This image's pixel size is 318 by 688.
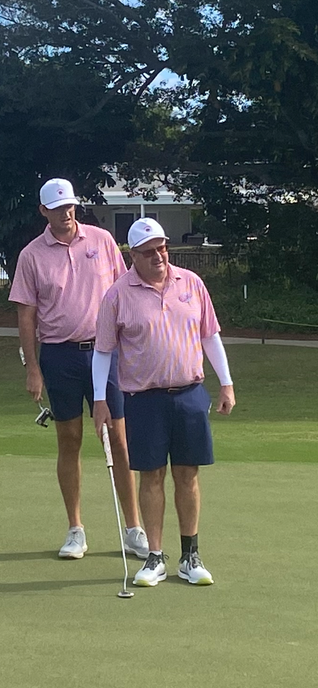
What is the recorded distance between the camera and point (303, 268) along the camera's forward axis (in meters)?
31.7

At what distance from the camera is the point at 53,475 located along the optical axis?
28.7 ft

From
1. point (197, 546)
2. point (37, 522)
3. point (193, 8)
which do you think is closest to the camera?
point (197, 546)

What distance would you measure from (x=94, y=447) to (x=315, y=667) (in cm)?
689

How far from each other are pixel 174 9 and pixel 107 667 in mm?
27241

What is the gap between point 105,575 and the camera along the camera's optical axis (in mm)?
6178

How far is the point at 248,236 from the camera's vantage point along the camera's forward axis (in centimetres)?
3447

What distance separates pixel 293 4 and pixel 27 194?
938 centimetres

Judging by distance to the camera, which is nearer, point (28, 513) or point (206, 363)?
point (28, 513)

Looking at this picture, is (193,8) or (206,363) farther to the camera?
(193,8)

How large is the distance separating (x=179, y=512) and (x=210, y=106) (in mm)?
26671

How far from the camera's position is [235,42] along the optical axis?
27.8 meters

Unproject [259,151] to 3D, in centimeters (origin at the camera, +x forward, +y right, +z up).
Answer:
(3214, 259, 494)

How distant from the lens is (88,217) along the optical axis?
35735 mm

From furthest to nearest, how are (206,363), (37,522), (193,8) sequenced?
(193,8)
(206,363)
(37,522)

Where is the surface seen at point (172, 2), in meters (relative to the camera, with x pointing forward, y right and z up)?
(30.38, 0.33, 8.34)

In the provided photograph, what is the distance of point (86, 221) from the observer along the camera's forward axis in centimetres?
3477

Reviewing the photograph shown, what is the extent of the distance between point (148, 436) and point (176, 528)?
1.31m

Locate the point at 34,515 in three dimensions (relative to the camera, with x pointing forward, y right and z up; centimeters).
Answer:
(743, -73, -101)

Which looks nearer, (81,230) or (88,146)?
(81,230)

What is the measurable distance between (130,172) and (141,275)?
29781 millimetres

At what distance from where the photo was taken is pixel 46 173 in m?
33.8

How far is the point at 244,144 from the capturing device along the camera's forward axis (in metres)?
32.2
